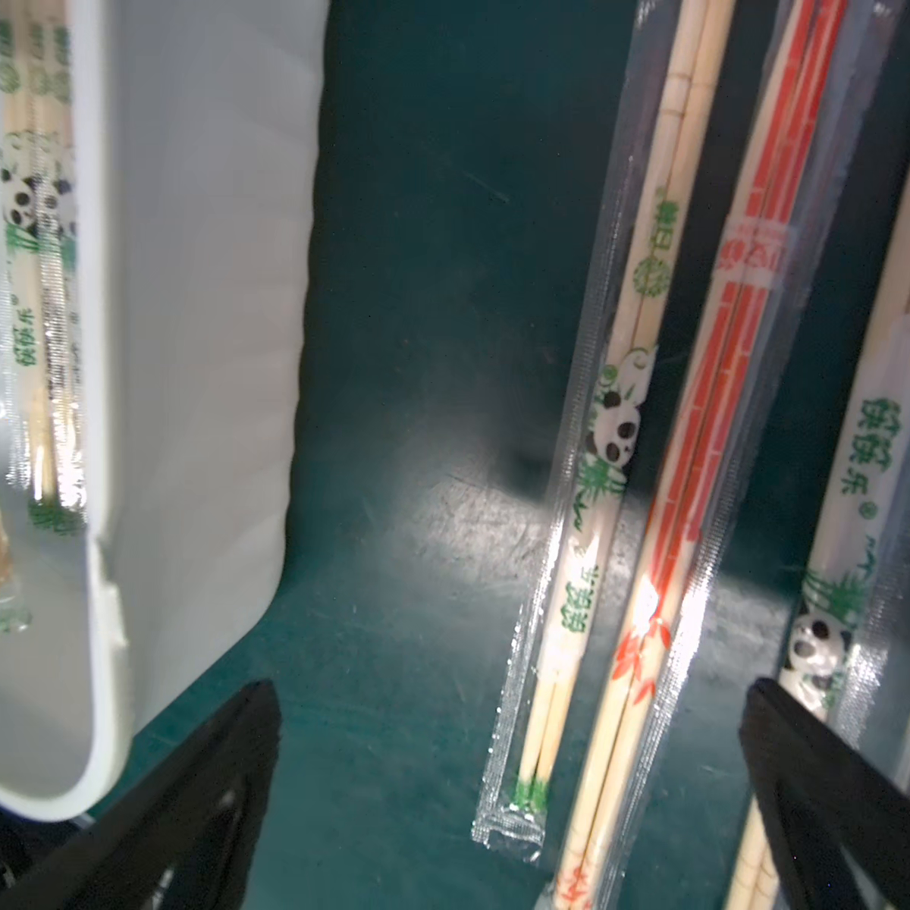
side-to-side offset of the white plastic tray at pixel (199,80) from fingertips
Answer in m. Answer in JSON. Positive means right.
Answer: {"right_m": -0.054}
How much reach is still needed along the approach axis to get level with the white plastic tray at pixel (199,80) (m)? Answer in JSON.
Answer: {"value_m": 0.043}
